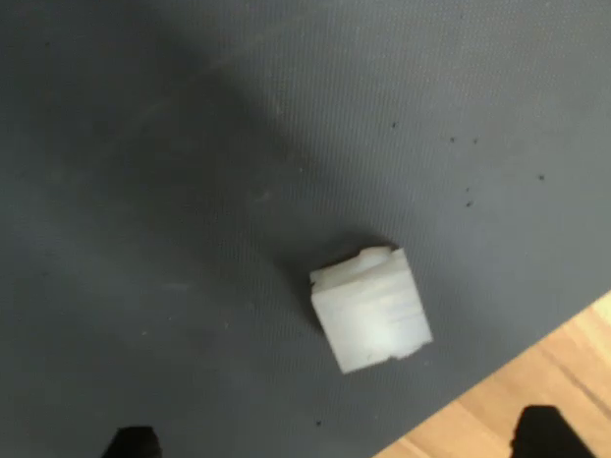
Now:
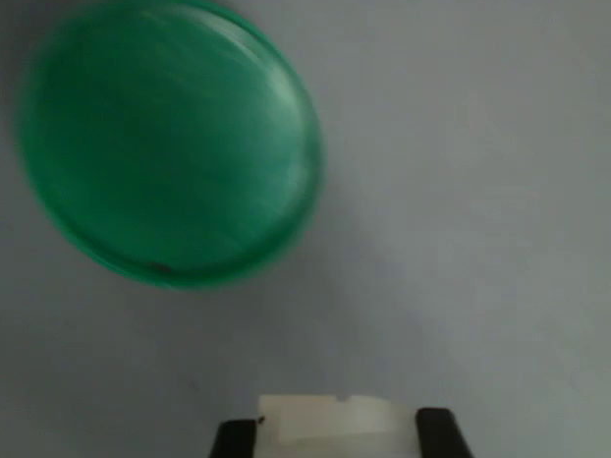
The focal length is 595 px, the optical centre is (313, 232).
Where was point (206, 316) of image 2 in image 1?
out of view
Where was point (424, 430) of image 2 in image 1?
on the gripper
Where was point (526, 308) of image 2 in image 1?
[351, 87]
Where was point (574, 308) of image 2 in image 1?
[430, 69]
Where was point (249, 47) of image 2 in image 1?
out of view
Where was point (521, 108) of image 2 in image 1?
out of view
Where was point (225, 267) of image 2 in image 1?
out of view
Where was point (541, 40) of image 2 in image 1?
out of view
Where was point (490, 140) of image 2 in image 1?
out of view
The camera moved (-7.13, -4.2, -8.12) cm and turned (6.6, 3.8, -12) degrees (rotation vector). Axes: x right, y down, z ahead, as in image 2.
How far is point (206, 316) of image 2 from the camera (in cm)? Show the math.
Same point in image 1: out of view, so can't triangulate
Depth ≈ 20.9 cm
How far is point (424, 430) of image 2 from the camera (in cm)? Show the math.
Same point in image 1: it moves with the camera, so can't triangulate
Depth ≈ 10.1 cm
